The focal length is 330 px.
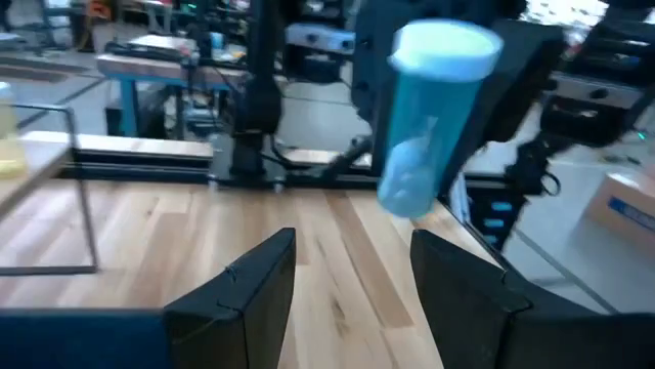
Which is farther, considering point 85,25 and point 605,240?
point 85,25

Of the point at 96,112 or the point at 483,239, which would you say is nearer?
the point at 483,239

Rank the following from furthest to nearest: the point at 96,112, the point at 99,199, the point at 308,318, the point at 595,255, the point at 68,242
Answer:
the point at 96,112 > the point at 595,255 > the point at 99,199 > the point at 68,242 > the point at 308,318

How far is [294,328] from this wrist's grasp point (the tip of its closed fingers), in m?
0.259

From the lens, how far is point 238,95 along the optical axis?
1.681ft

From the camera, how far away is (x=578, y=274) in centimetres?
189.5

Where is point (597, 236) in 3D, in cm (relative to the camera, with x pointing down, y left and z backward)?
(34.8, -191.1, -234.4)

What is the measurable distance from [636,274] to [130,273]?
267.8 cm

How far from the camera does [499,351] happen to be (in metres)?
0.063

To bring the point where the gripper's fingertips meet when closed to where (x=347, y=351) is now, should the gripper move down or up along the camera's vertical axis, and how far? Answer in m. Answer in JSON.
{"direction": "down", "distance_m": 0.139}

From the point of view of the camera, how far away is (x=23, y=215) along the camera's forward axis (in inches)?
16.32

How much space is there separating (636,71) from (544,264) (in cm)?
214.5

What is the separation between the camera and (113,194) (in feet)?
1.607

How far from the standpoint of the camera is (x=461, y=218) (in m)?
0.583

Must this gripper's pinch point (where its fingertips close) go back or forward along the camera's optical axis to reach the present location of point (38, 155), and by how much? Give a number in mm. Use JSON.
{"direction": "forward", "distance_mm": 156}

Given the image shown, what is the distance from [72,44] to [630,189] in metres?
6.592

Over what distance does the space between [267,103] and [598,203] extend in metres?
2.920

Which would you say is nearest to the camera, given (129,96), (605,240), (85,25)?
(129,96)

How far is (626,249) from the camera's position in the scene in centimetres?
224.3

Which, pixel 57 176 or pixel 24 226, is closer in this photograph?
pixel 24 226

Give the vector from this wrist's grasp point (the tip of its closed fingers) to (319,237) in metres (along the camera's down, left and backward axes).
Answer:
(0.052, 0.025, -0.368)

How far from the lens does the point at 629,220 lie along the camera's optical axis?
232.9cm

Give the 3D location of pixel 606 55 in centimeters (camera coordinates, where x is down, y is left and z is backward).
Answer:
(-5.9, -12.5, -14.8)

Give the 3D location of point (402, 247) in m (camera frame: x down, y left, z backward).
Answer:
(0.088, -0.107, -0.487)

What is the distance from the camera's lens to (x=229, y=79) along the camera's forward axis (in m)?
1.445

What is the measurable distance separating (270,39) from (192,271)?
33.1cm

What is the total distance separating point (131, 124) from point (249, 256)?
164.7 cm
